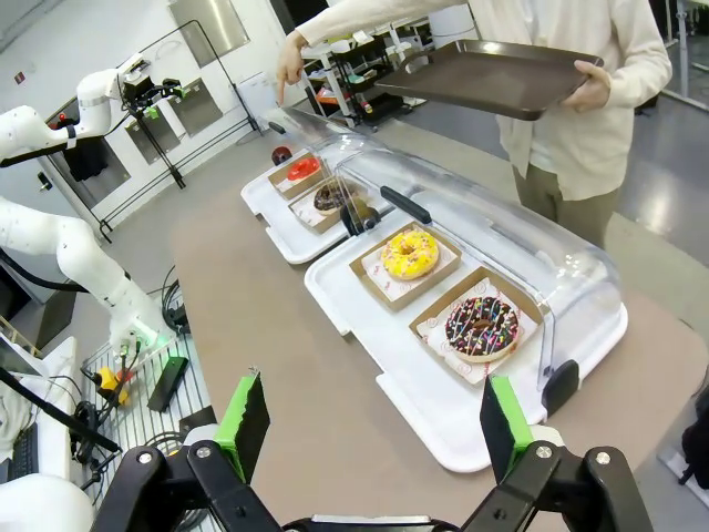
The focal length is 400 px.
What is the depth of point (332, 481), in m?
0.456
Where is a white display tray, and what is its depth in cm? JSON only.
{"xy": [434, 399], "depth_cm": 47.7}
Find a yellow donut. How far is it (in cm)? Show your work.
Pixel: (410, 255)
Edges: (385, 265), (435, 245)
Size in pixels = √((435 - 385)² + (265 - 245)²) = 54 px
Physical size ≈ 8.7 cm
Distance from the camera = focal length · physical size / size in pixels = 400 · 8.7 / 54 = 64.4 cm
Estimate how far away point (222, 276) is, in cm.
85.3
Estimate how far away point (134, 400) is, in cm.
89.2
